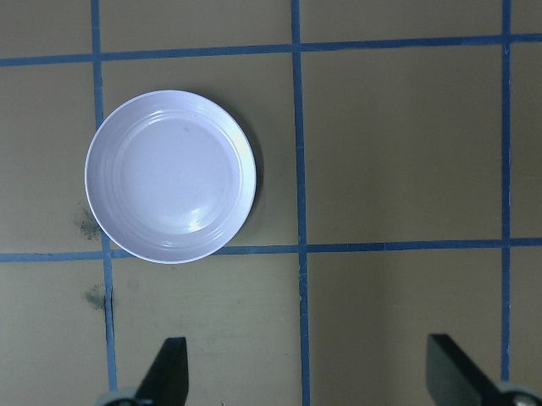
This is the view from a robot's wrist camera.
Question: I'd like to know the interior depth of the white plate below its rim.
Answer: 0.023 m.

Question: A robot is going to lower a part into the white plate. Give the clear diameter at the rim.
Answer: 0.184 m.

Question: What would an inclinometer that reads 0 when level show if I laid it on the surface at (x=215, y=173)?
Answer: 0 deg.

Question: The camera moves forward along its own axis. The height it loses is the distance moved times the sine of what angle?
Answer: 86 deg.

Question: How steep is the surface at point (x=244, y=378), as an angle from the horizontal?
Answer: 0 deg.

